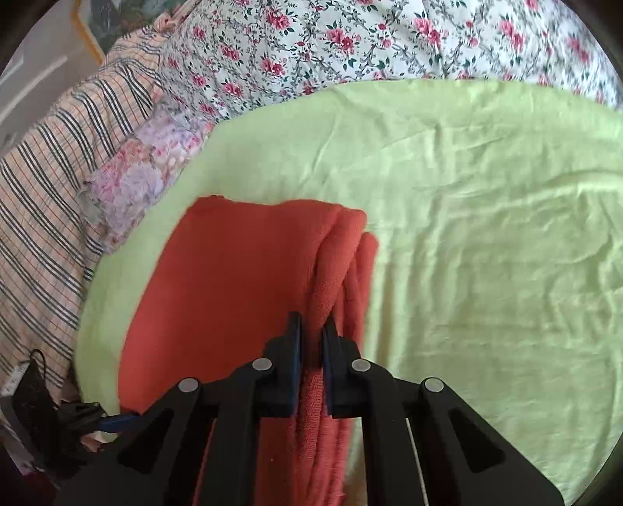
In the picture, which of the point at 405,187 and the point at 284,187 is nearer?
the point at 405,187

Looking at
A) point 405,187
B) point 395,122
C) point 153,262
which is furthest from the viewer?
point 153,262

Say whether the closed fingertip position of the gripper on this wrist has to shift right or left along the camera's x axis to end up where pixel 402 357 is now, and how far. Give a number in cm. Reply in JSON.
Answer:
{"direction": "right", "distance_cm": 6.1}

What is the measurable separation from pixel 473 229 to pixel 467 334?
9.4cm

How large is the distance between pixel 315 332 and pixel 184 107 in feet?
2.449

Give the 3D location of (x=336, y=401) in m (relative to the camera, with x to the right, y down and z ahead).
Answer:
(0.009, 0.046, 0.067)

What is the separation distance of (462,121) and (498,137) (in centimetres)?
5.4

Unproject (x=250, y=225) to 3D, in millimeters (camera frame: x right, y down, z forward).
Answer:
(-50, -27, 200)

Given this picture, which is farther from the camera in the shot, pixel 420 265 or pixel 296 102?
pixel 296 102

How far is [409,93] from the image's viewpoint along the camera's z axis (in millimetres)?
271

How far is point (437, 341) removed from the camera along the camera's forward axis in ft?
0.449

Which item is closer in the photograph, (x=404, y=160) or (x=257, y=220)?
(x=257, y=220)

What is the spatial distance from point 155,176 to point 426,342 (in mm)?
683

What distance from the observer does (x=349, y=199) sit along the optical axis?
0.249 m

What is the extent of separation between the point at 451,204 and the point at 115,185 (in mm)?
719

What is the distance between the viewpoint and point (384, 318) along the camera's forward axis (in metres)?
0.168

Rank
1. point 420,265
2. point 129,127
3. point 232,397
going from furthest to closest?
1. point 129,127
2. point 420,265
3. point 232,397

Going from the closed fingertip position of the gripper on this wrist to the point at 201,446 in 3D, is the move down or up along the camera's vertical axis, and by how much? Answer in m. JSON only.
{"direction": "down", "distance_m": 0.022}

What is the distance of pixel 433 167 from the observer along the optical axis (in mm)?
220

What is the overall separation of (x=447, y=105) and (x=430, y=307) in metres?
0.274

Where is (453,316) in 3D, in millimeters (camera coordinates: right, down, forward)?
(100, 41, 141)

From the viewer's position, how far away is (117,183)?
466mm

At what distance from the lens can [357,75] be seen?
320mm

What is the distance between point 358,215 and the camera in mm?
154

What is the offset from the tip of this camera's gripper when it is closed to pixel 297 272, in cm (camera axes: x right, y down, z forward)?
(-0.8, -2.8, 0.8)

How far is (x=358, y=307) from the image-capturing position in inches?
5.42

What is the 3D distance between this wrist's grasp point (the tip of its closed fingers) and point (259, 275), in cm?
5.1
